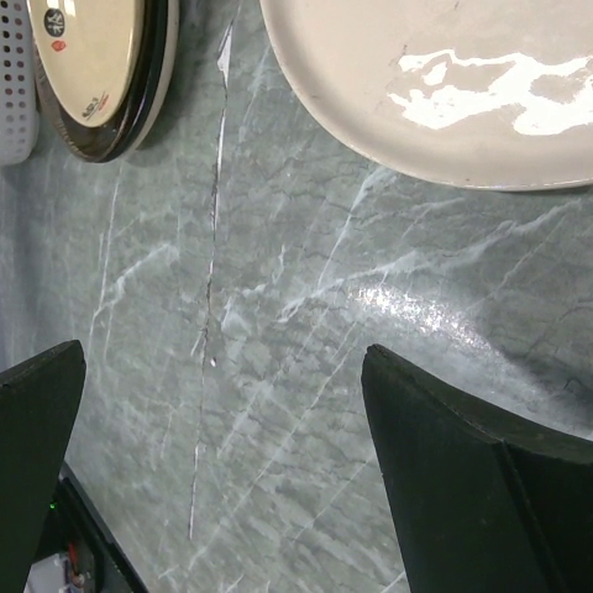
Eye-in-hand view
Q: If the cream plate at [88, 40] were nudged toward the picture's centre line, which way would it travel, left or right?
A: right
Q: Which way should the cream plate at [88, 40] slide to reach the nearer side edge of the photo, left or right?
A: left
